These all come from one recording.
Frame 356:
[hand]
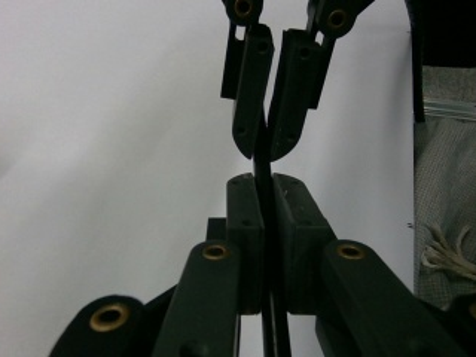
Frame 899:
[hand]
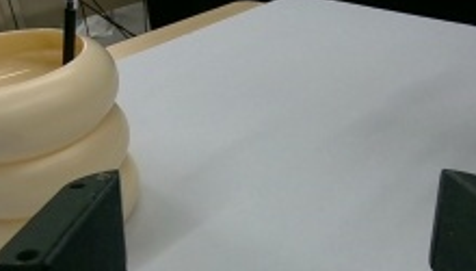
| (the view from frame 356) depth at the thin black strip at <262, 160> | 3.8 inches. |
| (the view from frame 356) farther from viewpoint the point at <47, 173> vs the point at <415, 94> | The point at <415, 94>. |
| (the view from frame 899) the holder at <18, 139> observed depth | 7.9 inches. |
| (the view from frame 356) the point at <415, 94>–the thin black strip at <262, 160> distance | 8.0 inches. |
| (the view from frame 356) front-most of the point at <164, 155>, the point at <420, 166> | The point at <164, 155>. |
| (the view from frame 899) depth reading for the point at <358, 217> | 10.5 inches. |
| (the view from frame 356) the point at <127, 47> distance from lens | 12.1 inches. |
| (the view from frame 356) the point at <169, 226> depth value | 7.1 inches. |
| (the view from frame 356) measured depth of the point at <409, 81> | 9.8 inches. |
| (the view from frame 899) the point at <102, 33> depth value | 71.7 inches. |
